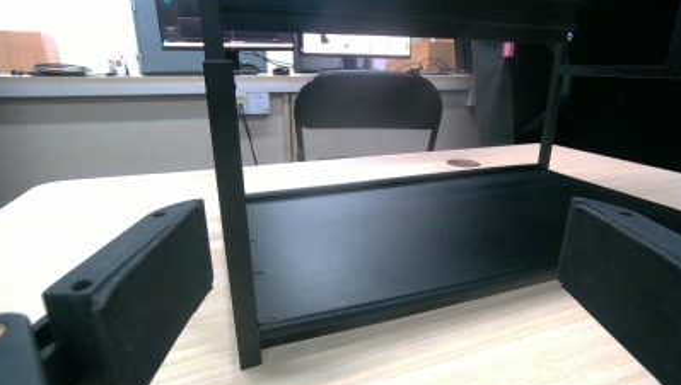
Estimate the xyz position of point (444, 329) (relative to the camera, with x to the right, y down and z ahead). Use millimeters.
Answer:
(61, 81, 218)

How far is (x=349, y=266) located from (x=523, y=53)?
151.4 cm

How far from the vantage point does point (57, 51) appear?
2955 mm

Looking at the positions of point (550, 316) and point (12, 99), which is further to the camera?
point (12, 99)

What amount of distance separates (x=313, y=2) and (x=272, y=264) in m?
0.21

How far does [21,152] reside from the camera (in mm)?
1281

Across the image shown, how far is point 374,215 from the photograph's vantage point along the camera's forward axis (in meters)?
0.36

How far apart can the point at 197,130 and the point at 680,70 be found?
1.43m

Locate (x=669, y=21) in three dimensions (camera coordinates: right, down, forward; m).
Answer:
(0.957, -0.499, 1.048)

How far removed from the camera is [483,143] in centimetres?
160.7

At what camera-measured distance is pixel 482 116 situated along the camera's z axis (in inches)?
62.62

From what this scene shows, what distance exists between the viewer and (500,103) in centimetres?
151.8

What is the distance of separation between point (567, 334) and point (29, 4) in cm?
390.1

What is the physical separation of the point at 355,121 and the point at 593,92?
905 mm

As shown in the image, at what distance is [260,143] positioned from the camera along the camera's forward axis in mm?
1569

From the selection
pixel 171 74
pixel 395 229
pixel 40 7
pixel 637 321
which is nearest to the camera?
pixel 637 321

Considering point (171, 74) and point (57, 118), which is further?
point (171, 74)

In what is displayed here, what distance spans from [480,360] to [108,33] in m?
3.62

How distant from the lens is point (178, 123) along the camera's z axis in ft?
4.69

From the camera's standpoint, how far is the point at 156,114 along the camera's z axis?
4.571 ft

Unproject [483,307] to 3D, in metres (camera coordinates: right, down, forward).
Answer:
(0.092, 0.074, 0.237)

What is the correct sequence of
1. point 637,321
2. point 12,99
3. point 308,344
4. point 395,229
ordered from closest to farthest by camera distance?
point 637,321, point 308,344, point 395,229, point 12,99

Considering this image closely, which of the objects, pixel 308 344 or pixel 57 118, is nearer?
pixel 308 344
